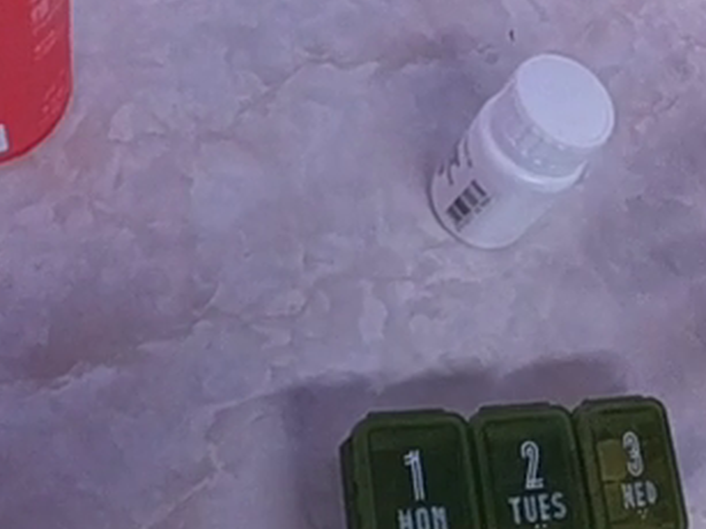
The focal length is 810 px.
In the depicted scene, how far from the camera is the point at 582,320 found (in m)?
0.242

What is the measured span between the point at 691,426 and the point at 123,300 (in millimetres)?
173

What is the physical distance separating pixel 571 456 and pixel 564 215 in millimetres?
91

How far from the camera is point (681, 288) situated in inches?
10.15

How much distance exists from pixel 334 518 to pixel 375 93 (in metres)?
0.133

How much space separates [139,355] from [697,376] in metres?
0.171

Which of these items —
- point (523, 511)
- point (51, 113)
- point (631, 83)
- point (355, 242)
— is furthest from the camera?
point (631, 83)

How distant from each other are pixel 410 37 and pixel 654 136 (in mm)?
98

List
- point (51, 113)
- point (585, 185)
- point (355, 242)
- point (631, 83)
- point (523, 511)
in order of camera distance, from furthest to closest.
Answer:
point (631, 83)
point (585, 185)
point (355, 242)
point (51, 113)
point (523, 511)

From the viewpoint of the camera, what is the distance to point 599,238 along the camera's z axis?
0.843ft

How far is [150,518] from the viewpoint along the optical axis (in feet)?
0.612

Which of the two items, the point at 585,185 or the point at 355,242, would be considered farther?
the point at 585,185

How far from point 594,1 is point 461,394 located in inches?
7.09

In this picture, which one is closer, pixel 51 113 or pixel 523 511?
pixel 523 511

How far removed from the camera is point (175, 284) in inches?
8.40

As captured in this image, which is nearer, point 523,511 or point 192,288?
point 523,511

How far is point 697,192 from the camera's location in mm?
279

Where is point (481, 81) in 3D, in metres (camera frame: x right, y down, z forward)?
(0.044, -0.063, 0.272)

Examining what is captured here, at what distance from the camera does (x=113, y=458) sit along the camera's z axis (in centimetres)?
19.0

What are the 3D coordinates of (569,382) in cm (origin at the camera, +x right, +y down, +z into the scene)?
(6.3, 3.5, 23.1)

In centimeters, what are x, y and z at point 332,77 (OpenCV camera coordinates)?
(-0.7, -6.0, 25.5)

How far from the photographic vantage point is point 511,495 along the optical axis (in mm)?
186

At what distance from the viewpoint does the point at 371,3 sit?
0.896 ft
